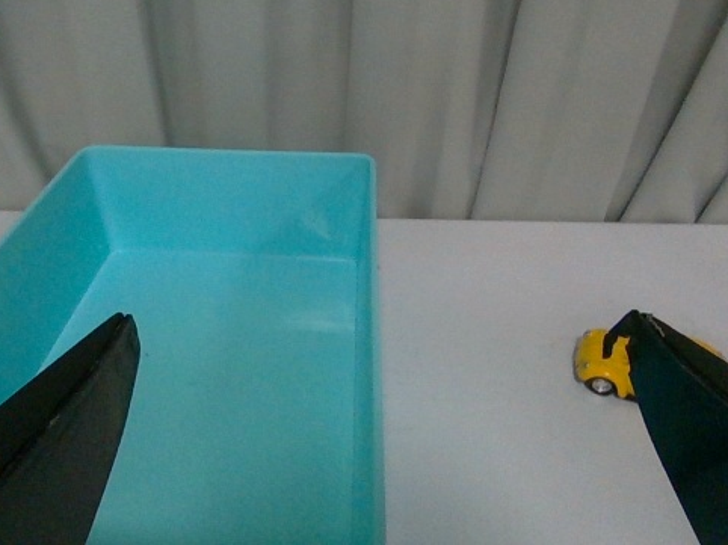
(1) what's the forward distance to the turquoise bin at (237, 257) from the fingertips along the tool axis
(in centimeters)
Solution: 35.0 centimeters
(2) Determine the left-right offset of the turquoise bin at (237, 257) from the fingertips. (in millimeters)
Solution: Left: 77 millimeters
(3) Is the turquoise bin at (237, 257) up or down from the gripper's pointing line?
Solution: Down
